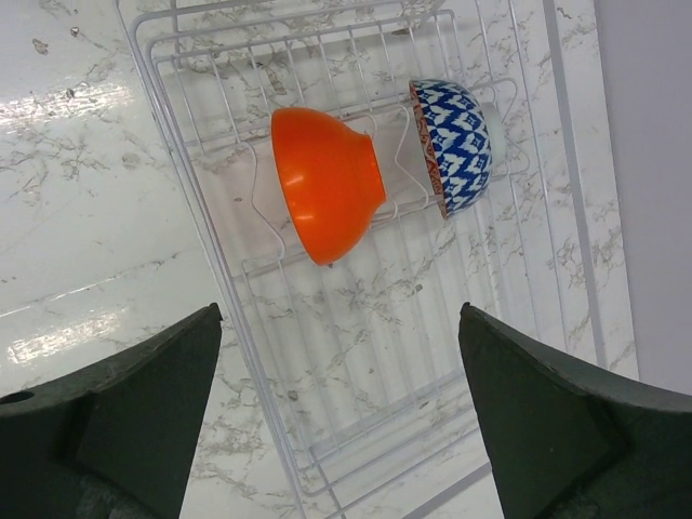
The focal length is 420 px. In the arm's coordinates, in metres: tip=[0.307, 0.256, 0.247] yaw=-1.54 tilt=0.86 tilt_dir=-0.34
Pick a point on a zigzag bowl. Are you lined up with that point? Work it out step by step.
Zigzag bowl: at (453, 146)
Going straight down, the gripper lands at: (233, 264)
Error right in the image ≈ 0.132 m
Error up in the image ≈ 0.087 m
Image right, in the arm's axes = (cos(yaw), sin(yaw)) = (cos(-1.54), sin(-1.54)) = (0.031, -1.000)
Image up, in the arm's axes = (-sin(yaw), cos(yaw)) = (1.000, 0.031)
Move = error right × image right + error up × image up = 0.132 × (0.031, -1.000) + 0.087 × (1.000, 0.031) = (0.091, -0.129) m
Target = tip + move = (0.307, 0.256) + (0.091, -0.129) = (0.398, 0.127) m
Distance to move = √(0.091² + (-0.129)²) = 0.158 m
Lined up (within 0.02 m)? 0.158 ≥ 0.02, so no
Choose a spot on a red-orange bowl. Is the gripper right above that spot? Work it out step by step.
Red-orange bowl: at (323, 178)
Going straight down, the gripper lands at: (233, 264)
Error right in the image ≈ 0.035 m
Error up in the image ≈ 0.061 m
Image right, in the arm's axes = (cos(yaw), sin(yaw)) = (cos(-1.54), sin(-1.54)) = (0.031, -1.000)
Image up, in the arm's axes = (-sin(yaw), cos(yaw)) = (1.000, 0.031)
Move = error right × image right + error up × image up = 0.035 × (0.031, -1.000) + 0.061 × (1.000, 0.031) = (0.062, -0.033) m
Target = tip + move = (0.307, 0.256) + (0.062, -0.033) = (0.369, 0.223) m
Distance to move = √(0.062² + (-0.033)²) = 0.070 m
Lined up (within 0.02 m)? 0.070 ≥ 0.02, so no
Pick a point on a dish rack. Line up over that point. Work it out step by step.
Dish rack: at (357, 421)
Going straight down, the gripper lands at: (233, 264)
Error right in the image ≈ 0.120 m
Error up in the image ≈ -0.165 m
Image right, in the arm's axes = (cos(yaw), sin(yaw)) = (cos(-1.54), sin(-1.54)) = (0.031, -1.000)
Image up, in the arm's axes = (-sin(yaw), cos(yaw)) = (1.000, 0.031)
Move = error right × image right + error up × image up = 0.120 × (0.031, -1.000) + (-0.165) × (1.000, 0.031) = (-0.161, -0.125) m
Target = tip + move = (0.307, 0.256) + (-0.161, -0.125) = (0.146, 0.131) m
Distance to move = √((-0.161)² + (-0.125)²) = 0.204 m
Lined up before the move (within 0.02 m)? 0.204 ≥ 0.02, so no
